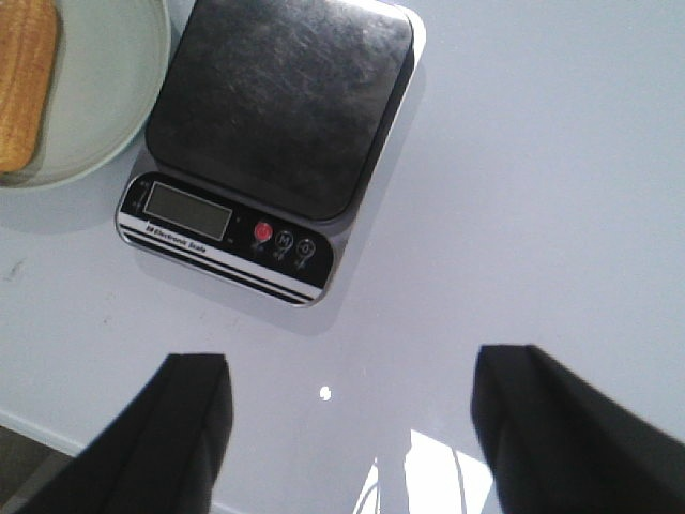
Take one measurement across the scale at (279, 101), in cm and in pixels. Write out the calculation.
True size ~ 14.0 cm
Edges: (163, 85), (373, 167)
Size in pixels = sqrt((373 - 163)**2 + (167 - 85)**2) = 225 px
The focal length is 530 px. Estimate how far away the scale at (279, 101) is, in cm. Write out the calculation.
Depth = focal length * true size / size in pixels = 530 * 14.0 / 225 = 33.0 cm
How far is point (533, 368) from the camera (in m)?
0.11
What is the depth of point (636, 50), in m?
0.35
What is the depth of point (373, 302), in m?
0.35
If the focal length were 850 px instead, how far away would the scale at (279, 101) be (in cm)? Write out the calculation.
Depth = focal length * true size / size in pixels = 850 * 14.0 / 225 = 52.9 cm
